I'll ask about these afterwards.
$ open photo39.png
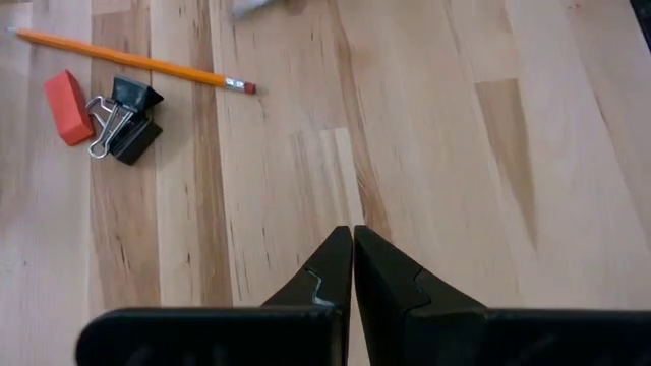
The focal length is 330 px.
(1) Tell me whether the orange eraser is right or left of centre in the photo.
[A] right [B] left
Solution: B
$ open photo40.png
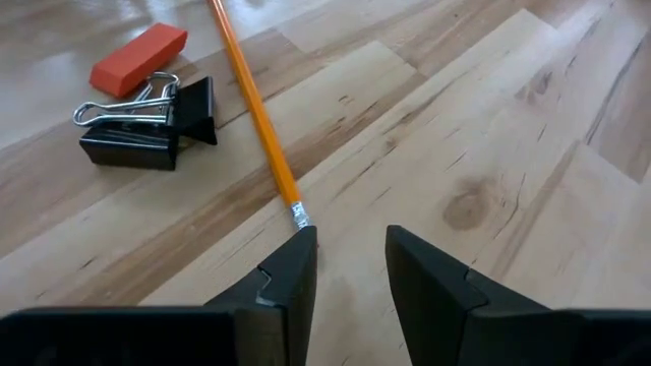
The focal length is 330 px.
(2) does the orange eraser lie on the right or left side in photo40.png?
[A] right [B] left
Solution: B
